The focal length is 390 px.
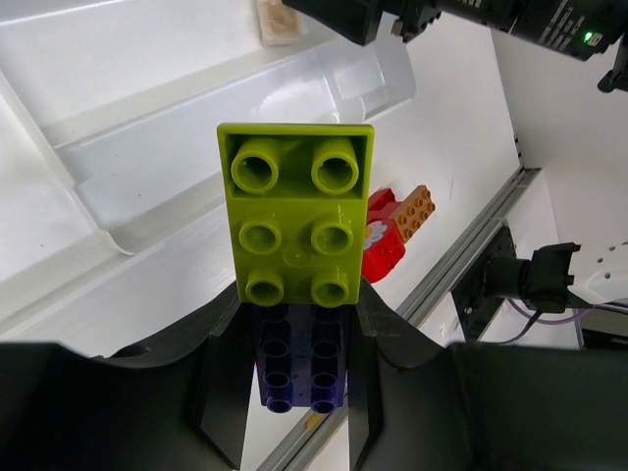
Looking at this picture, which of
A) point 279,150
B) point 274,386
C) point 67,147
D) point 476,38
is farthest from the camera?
point 476,38

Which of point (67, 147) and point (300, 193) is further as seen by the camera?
point (67, 147)

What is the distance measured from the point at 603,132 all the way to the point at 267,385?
0.76 m

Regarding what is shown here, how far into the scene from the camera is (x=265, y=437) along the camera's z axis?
366 mm

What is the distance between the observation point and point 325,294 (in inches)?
4.06

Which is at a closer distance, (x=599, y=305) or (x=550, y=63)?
(x=599, y=305)

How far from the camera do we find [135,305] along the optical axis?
0.945ft

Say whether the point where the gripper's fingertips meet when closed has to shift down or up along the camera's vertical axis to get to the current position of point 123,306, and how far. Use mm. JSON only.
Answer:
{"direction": "down", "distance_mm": 33}

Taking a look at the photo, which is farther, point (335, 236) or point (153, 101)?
point (153, 101)

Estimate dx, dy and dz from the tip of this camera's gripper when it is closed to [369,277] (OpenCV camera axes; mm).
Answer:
(57, 18, 204)

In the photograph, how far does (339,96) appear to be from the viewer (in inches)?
16.10

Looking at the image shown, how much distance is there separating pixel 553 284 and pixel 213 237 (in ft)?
1.44

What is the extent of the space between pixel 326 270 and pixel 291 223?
0.02 metres

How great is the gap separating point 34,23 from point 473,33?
570 mm

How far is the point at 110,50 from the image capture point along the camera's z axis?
269 mm

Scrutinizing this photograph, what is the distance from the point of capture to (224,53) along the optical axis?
32.4cm

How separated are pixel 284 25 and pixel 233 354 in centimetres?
32.2

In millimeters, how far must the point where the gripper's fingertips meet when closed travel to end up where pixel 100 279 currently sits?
186

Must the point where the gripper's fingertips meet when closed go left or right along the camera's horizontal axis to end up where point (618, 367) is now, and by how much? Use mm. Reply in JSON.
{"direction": "right", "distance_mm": 33}

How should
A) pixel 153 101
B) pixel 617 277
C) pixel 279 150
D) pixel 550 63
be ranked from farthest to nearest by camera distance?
1. pixel 550 63
2. pixel 617 277
3. pixel 153 101
4. pixel 279 150

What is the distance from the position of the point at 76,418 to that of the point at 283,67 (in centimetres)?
36.9

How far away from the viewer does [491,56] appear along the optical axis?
24.40 inches

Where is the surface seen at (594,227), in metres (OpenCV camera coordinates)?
(0.545, -0.023, 0.743)

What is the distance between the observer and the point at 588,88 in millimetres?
626

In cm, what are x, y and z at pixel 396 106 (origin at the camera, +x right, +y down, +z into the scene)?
(8.8, -14.2, 41.1)

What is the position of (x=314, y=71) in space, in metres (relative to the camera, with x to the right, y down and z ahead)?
(0.000, -0.169, 0.386)

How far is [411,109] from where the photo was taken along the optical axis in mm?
493
